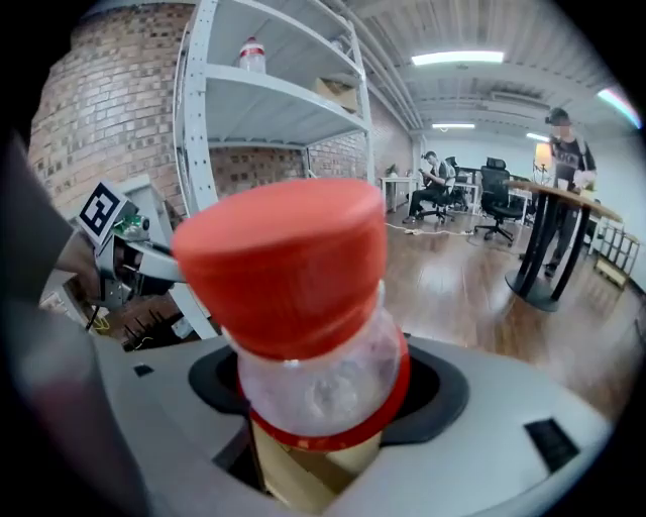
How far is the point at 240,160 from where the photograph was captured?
85.5 centimetres

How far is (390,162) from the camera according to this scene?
303.4cm

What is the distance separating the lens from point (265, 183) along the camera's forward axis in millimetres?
1041

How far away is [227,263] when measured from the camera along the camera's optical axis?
4.1 centimetres

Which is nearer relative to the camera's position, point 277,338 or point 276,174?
point 277,338

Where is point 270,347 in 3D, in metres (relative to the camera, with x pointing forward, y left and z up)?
(0.058, 0.023, -0.040)

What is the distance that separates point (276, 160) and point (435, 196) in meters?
2.71

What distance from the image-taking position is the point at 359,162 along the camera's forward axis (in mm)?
2034

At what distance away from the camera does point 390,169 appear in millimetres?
3081

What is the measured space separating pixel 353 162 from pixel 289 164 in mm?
1179

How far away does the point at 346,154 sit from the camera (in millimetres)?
1761

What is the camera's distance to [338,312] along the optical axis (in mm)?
56

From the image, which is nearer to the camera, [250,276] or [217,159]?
[250,276]

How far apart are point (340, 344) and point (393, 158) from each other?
422.0 cm

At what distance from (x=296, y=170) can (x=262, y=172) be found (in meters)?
0.33

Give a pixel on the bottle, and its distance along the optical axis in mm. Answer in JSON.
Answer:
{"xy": [308, 353], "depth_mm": 60}

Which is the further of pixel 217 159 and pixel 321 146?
pixel 321 146

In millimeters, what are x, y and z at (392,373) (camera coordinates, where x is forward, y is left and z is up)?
(61, -34, -58)
